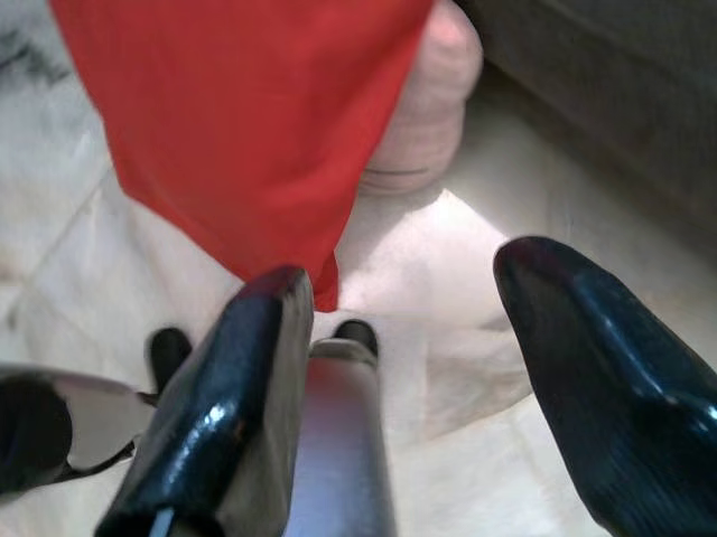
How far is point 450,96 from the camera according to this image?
0.415 m

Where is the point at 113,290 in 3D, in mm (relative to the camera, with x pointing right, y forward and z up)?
(-369, 686, -42)

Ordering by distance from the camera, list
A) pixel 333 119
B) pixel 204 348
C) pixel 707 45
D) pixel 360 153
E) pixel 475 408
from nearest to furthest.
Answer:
pixel 204 348, pixel 707 45, pixel 333 119, pixel 360 153, pixel 475 408

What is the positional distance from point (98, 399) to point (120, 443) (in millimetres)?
53

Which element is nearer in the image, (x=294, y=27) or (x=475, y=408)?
(x=294, y=27)

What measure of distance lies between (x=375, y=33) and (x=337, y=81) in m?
0.041

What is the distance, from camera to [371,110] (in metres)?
0.359

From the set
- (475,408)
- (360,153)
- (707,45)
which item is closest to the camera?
(707,45)

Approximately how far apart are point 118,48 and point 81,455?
323 mm

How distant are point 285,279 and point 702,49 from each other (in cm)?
31.4

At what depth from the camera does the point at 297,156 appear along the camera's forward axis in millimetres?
364

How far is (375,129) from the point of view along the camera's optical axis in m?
0.384

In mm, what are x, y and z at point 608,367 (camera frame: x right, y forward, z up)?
(35, 61, -14)

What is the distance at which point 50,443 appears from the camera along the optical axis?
0.324 meters

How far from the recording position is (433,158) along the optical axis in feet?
1.619

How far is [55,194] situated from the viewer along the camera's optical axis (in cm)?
70.2

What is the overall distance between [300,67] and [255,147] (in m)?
0.083

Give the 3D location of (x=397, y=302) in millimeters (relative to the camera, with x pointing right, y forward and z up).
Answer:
(59, 637, -56)

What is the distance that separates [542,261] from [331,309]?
562mm

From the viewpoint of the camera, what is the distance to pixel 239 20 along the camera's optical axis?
10.57 inches

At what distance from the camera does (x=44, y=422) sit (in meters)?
0.320

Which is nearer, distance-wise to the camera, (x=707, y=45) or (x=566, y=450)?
(x=566, y=450)

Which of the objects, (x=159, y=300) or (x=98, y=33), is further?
(x=159, y=300)
